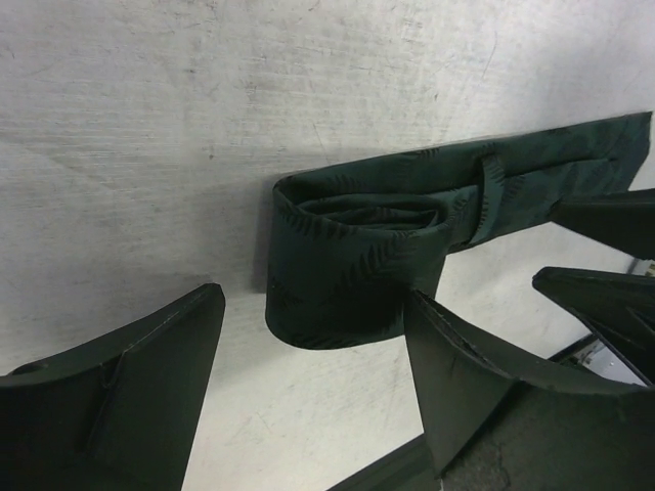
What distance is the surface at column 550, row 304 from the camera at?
39.3 cm

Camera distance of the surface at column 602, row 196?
20.3 cm

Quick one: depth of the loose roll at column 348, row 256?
13.0 cm

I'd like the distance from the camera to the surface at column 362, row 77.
15.3 cm

